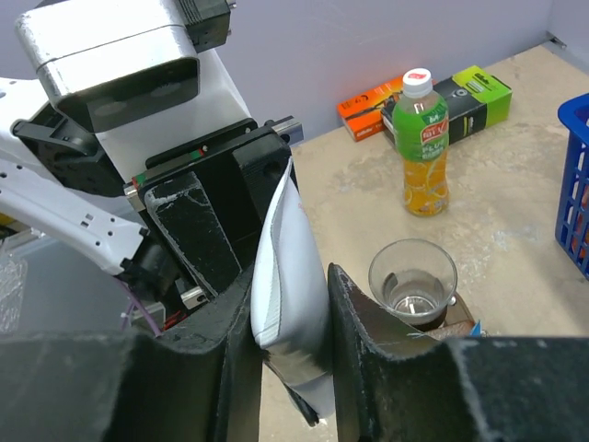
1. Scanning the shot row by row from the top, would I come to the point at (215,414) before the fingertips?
No.
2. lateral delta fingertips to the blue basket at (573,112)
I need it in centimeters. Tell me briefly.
For the blue basket: 24.5 centimetres right.
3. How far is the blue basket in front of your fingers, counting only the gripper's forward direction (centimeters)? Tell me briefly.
20.2 centimetres.
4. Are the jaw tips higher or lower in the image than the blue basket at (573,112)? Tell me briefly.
In the image, the jaw tips appear lower than the blue basket at (573,112).
